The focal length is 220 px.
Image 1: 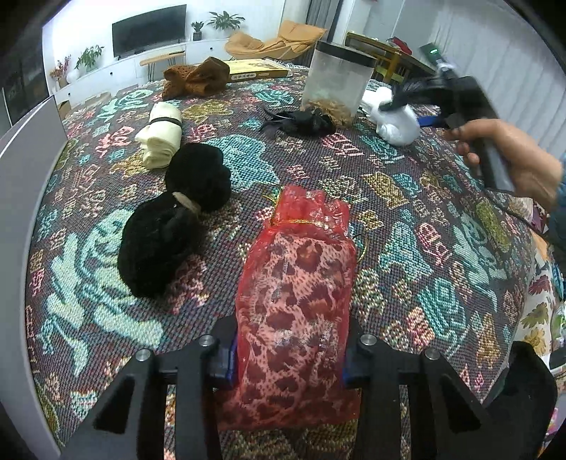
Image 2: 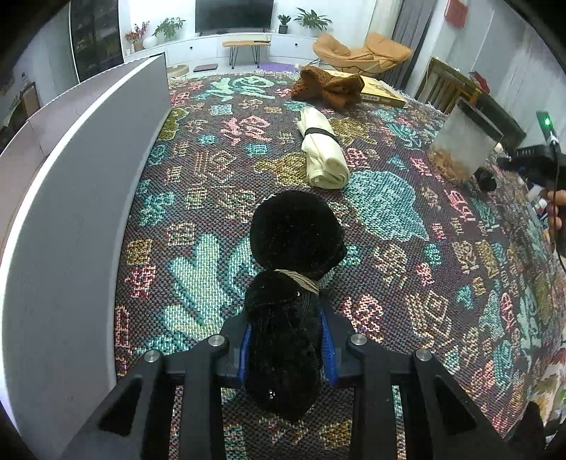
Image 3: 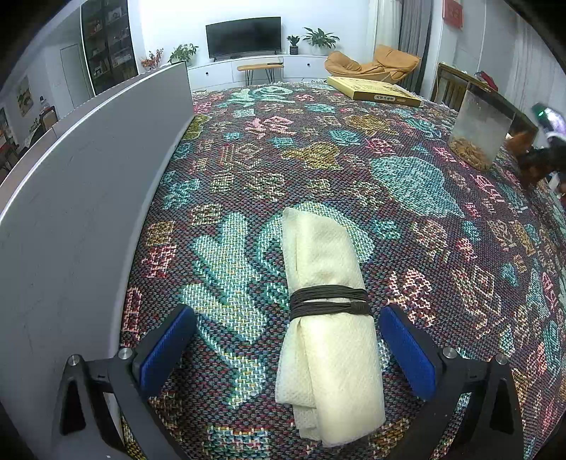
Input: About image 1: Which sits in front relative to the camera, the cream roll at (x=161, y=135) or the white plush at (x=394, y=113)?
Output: The cream roll.
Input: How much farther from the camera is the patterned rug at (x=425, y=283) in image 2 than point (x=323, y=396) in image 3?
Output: 0.093 meters.
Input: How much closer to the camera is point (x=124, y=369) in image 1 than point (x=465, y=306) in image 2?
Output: 0.096 meters.
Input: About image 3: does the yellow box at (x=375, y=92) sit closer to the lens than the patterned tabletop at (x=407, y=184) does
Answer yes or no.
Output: No.
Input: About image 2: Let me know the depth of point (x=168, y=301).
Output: 0.127 meters.
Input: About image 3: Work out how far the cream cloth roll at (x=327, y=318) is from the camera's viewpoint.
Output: 0.079 meters.
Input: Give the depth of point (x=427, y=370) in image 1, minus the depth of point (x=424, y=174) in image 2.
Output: -0.178 meters.
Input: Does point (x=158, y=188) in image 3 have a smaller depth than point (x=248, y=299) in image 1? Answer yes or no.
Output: No.
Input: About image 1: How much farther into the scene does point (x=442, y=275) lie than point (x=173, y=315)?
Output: 0.047 meters.
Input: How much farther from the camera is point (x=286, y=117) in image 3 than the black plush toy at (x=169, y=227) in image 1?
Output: 0.141 meters.
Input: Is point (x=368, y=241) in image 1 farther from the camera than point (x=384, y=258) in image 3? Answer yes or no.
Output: Yes.
